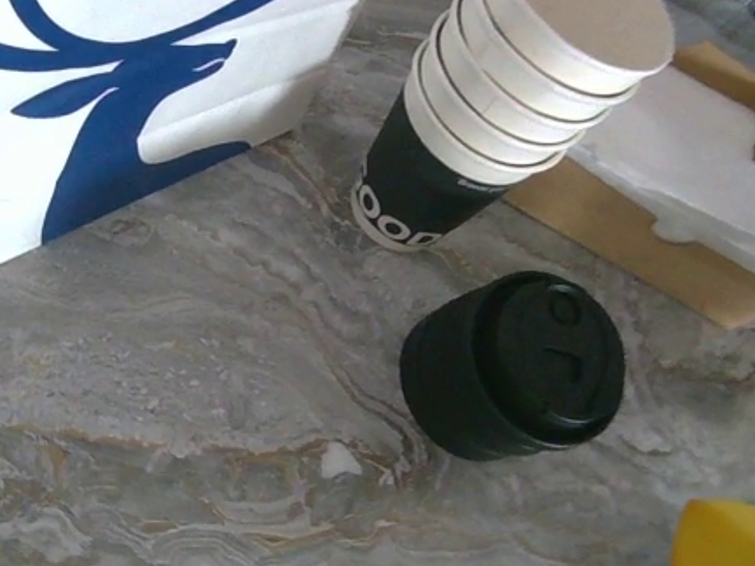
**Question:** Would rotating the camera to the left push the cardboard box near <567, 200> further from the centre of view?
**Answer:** yes

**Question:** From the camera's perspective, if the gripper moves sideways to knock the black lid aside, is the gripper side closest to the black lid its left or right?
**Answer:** right

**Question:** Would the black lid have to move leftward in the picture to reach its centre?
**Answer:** yes

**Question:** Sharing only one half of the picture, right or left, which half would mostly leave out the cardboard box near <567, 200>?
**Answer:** left

